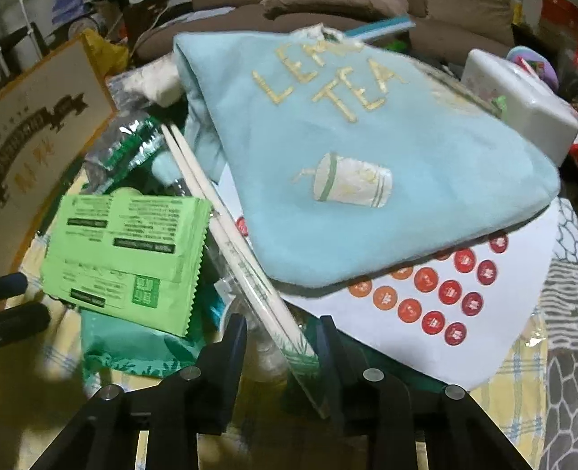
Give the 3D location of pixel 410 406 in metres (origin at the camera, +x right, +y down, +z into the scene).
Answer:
(0.035, 0.047, 0.061)

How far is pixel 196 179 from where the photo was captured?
149 millimetres

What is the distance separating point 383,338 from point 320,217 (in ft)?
0.197

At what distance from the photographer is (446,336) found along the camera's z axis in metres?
0.103

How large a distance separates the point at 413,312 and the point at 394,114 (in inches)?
3.48

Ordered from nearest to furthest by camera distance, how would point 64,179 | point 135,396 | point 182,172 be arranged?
point 135,396, point 182,172, point 64,179

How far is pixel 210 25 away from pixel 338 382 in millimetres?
1139

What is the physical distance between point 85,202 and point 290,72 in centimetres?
14.4

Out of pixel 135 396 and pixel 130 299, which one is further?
pixel 130 299

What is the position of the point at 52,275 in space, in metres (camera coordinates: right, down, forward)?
(-0.155, 0.024, 0.130)

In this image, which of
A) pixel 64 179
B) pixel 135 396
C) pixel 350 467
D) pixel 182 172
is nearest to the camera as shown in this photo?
pixel 135 396

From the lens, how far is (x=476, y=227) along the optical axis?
0.095 metres

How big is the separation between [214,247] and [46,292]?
0.128 meters

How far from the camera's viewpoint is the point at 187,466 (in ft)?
0.134

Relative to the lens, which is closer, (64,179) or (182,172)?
(182,172)

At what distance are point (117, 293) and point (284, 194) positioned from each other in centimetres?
10.1

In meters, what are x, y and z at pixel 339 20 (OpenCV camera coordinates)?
(0.174, -0.720, 0.708)

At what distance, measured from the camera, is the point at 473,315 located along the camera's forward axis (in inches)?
3.91

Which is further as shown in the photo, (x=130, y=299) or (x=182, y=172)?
(x=182, y=172)

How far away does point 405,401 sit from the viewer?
0.063 meters

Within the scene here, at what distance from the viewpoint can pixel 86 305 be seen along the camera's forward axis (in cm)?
12.3

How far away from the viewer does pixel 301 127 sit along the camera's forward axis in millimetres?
120

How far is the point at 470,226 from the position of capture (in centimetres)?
9.6
